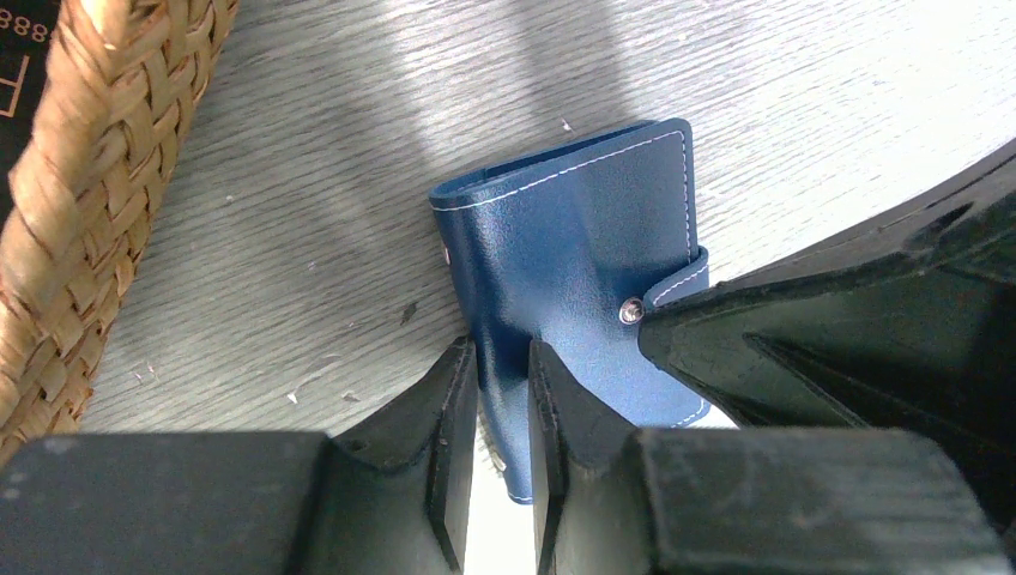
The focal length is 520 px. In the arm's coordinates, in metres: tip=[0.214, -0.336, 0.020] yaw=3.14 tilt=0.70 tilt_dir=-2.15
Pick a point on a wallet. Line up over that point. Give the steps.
Wallet: at (566, 222)
Where the gripper would land: (497, 352)
Gap right in the picture ≈ 0.015 m
Gap up in the picture ≈ 0.038 m
Picture right, in the arm's axes = (cos(yaw), sin(yaw)) = (cos(3.14), sin(3.14)) = (-1.000, 0.002)
Picture up, in the arm's axes = (-sin(yaw), cos(yaw)) = (-0.002, -1.000)
Move = gap right · picture right + gap up · picture up = 0.015 · (-1.000, 0.002) + 0.038 · (-0.002, -1.000) = (-0.015, -0.038) m
Goal = tip + move = (0.214, -0.336) + (-0.015, -0.038) = (0.199, -0.374) m
Distance to move = √((-0.015)² + (-0.038)²) = 0.041 m
Lined up before the move (within 0.02 m)? 0.041 ≥ 0.02, so no
